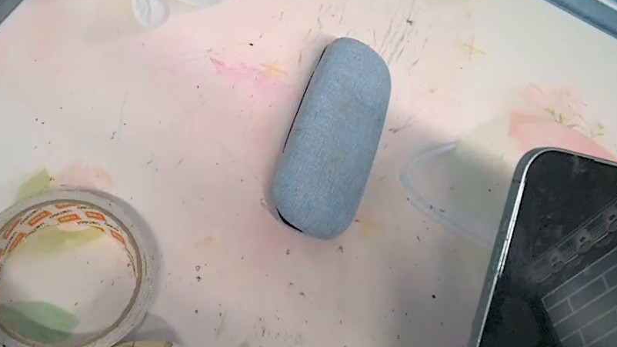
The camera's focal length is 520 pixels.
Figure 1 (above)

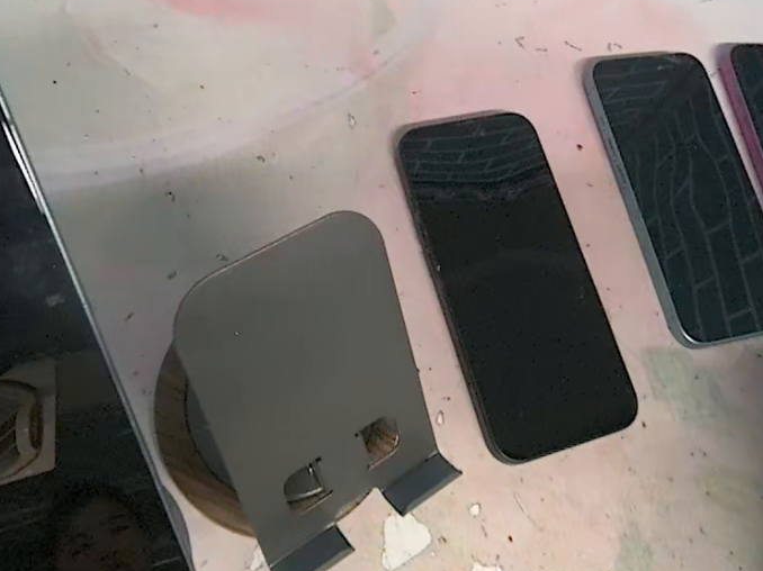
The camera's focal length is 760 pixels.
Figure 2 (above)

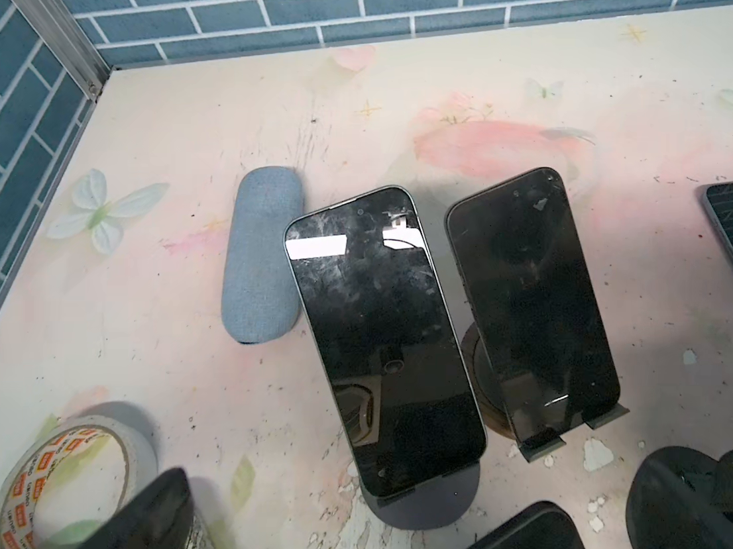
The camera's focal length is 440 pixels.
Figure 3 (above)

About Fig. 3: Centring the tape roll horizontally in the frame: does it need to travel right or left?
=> right
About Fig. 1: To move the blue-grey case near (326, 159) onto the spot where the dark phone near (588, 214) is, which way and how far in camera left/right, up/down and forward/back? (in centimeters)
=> 9.6 to the right; 3.5 down; 11.9 back
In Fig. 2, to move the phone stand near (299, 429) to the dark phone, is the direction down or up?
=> up
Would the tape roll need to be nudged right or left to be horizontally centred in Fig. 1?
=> right
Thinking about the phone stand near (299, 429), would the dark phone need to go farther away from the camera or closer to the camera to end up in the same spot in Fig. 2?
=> closer
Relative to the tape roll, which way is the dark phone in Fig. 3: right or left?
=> right
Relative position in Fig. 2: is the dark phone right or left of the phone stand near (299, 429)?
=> right
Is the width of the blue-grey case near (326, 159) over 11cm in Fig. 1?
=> no
